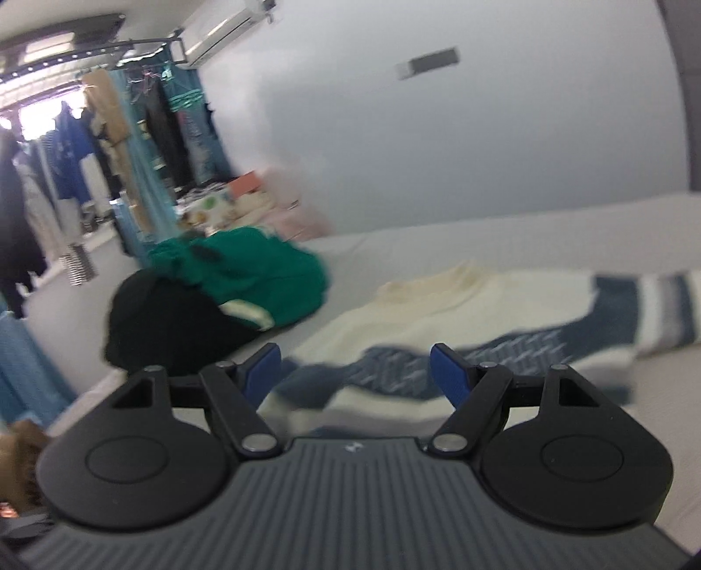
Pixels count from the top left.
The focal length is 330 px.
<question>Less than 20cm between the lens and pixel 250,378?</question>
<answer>yes</answer>
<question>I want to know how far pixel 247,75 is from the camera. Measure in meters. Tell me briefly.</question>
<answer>Pixel 247,75 is at a depth of 1.863m.</answer>
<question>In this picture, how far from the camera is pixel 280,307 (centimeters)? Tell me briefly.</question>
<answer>The camera is separated from pixel 280,307 by 67.7cm.</answer>
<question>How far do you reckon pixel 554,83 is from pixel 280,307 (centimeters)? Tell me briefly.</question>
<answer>The actual distance between pixel 554,83 and pixel 280,307 is close to 151.3cm.</answer>
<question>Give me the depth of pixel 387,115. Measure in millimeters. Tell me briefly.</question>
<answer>In this image, the depth of pixel 387,115 is roughly 1618mm.</answer>
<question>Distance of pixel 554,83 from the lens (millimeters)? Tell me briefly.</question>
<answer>Pixel 554,83 appears at a camera distance of 1122mm.</answer>
